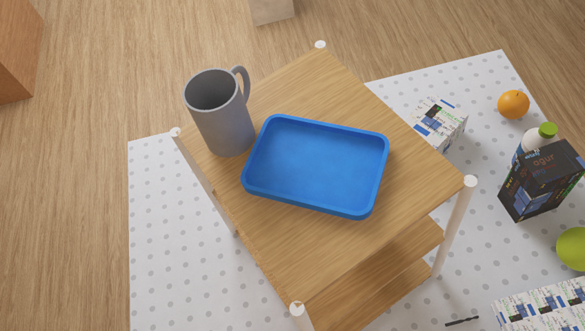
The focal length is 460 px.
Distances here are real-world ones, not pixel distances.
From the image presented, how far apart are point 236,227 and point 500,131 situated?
0.63 m

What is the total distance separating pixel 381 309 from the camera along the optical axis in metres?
0.86

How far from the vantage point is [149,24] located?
2.61 meters

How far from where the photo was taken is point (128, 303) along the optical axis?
177.7 centimetres

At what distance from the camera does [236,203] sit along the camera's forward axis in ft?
2.00

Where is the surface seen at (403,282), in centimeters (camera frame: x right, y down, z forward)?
(20.9, 22.1, 87.6)

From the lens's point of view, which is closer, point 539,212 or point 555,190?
point 555,190

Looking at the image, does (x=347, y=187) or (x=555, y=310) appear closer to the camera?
(x=347, y=187)

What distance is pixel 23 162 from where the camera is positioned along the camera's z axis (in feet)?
7.25

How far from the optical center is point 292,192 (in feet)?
1.98

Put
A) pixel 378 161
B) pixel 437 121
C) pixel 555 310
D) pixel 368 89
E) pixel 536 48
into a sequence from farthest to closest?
1. pixel 536 48
2. pixel 437 121
3. pixel 555 310
4. pixel 368 89
5. pixel 378 161

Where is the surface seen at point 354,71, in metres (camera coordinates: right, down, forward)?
(0.299, -0.452, 2.228)

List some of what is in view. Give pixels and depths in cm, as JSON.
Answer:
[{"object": "mug", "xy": [227, 120], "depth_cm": 58.3}, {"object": "box", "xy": [541, 180], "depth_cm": 78.7}, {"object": "tray", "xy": [316, 165], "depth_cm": 61.8}]

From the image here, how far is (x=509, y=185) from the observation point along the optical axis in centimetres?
88.4

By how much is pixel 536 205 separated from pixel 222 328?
63.3cm

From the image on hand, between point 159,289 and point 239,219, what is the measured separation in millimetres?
442

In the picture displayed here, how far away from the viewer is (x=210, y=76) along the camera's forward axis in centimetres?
60.6

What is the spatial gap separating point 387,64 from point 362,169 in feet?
5.67
